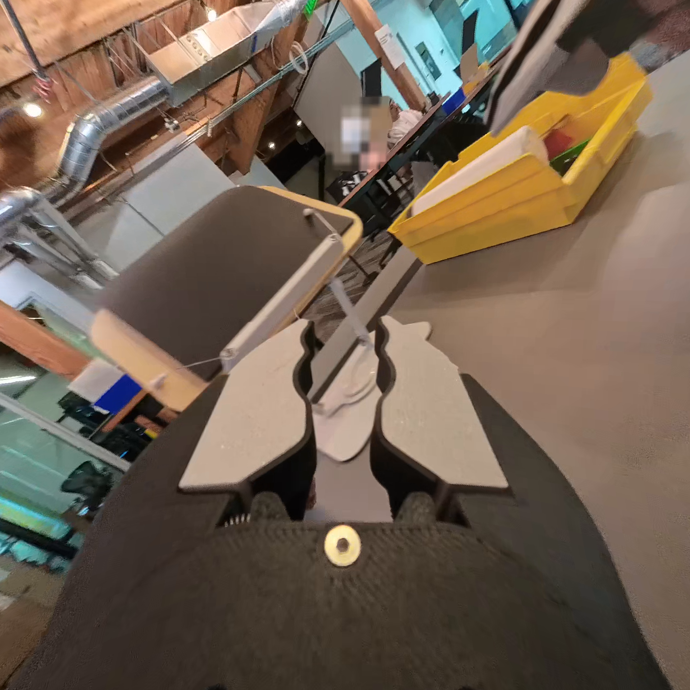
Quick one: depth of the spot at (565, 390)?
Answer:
21cm
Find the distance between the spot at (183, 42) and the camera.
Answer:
272cm
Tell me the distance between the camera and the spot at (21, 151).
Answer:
290cm
